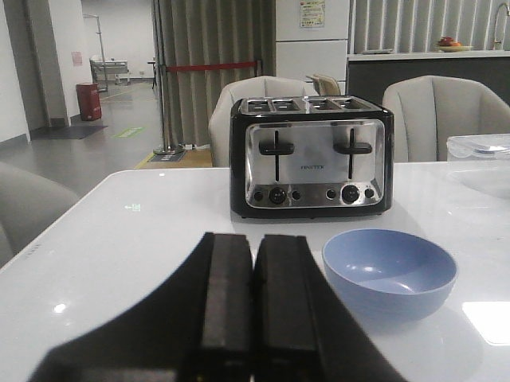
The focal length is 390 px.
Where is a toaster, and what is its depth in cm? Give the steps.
Pixel: (312, 157)
Opposite edges: (230, 158), (392, 155)
Span in the image = √((392 - 230)² + (158 - 155)²) = 162 px
True span ≈ 24.6 cm
Distance from the camera = focal length · true span / span in the image = 390 · 24.6 / 162 = 59.2 cm
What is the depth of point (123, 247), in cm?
55.3
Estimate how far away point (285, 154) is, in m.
0.579
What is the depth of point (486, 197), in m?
0.690
